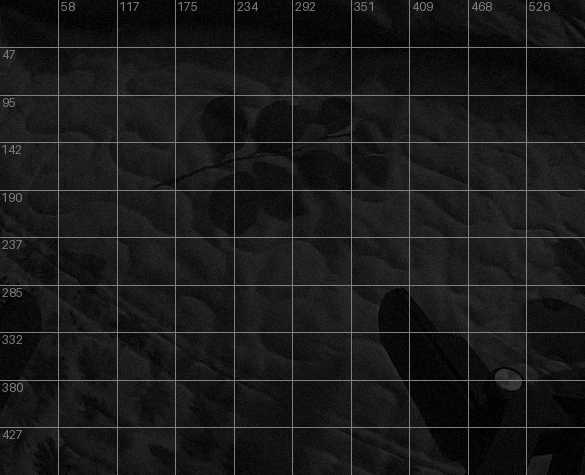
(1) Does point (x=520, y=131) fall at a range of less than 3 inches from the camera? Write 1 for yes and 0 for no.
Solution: 0
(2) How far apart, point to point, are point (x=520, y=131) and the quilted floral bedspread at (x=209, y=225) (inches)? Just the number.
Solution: 6.6
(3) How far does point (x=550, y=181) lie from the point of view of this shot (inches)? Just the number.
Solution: 7.1
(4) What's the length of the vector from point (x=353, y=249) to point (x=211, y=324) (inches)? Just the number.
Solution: 2.2
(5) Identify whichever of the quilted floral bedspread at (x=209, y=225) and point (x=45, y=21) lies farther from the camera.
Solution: point (x=45, y=21)
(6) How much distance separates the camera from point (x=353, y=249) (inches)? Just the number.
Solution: 5.7
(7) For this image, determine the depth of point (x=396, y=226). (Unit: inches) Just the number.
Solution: 5.9
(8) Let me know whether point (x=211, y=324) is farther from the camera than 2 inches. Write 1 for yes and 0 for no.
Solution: 1
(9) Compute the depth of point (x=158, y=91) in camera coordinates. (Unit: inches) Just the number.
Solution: 6.2
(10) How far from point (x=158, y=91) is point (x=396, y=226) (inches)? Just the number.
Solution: 4.3
